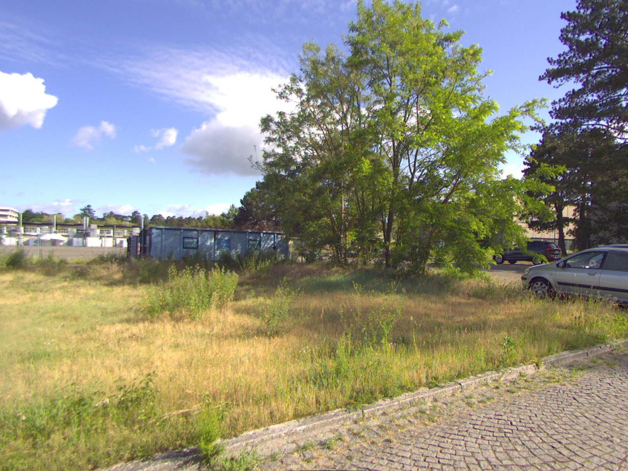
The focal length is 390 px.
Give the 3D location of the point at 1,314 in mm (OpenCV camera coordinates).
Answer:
(-5552, 1347, 7151)

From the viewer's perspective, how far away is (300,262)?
16537mm

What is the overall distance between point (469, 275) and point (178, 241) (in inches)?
469

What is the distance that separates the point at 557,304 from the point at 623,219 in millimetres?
51614

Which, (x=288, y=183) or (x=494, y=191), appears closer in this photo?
(x=494, y=191)

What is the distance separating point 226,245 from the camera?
1814 centimetres

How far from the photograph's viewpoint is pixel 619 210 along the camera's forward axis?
4770cm

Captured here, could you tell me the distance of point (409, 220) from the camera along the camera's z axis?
1011 cm

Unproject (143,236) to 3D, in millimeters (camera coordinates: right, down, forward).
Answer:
(-7398, 36, 17223)

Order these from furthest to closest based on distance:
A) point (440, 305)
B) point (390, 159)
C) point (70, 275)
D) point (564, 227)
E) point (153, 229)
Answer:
point (564, 227), point (153, 229), point (390, 159), point (70, 275), point (440, 305)

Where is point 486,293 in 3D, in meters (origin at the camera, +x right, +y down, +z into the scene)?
(4.54, 1.47, 9.93)

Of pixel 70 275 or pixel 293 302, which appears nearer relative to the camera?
pixel 293 302

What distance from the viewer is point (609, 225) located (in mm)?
50338

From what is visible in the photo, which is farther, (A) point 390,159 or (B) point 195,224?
(B) point 195,224

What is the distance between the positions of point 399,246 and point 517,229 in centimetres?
376

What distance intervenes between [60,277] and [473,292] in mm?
12033

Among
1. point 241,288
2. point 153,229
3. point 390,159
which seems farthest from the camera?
point 153,229

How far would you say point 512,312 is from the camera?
24.5 ft

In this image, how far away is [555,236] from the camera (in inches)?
2042

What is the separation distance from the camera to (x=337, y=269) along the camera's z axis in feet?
43.2

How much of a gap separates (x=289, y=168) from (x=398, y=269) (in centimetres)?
596

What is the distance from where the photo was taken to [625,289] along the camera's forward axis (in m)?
8.79

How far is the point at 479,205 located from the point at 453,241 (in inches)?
92.6
